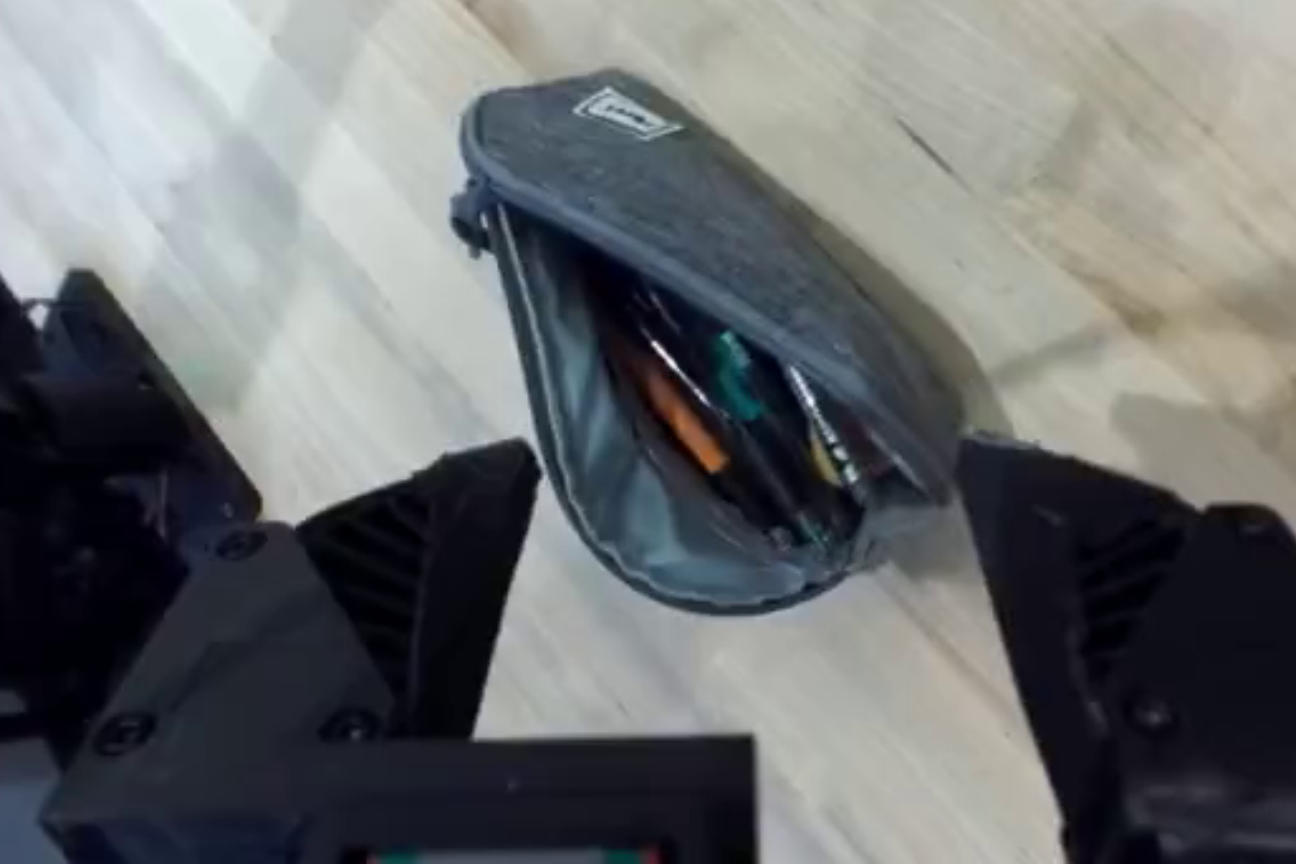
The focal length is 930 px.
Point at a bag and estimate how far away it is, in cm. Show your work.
Location: (610, 183)
Opposite edges: (465, 121), (857, 567)
Apparent size = √((857 - 465)² + (567 - 121)²) = 594 px
Physical size ≈ 21.1 cm
Depth = focal length · physical size / apparent size = 930 · 21.1 / 594 = 33.0 cm
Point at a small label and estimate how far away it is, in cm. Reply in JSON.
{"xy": [610, 107], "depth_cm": 34.8}
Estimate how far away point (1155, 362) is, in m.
0.315
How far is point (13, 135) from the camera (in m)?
0.590
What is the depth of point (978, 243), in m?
0.336
